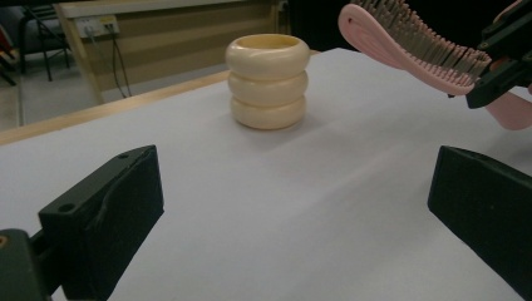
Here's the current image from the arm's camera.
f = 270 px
Operator: Edge to edge, how wide is the cream cup near 267,82 in metres? Digits only.
Robot: 0.097
Operator: the depth at the cream cup near 267,82 in metres? Digits only.
Robot: 0.313
Operator: How far away does the brush near 415,47 sit from the point where this was shot in metres? Digits only.
Robot: 0.193
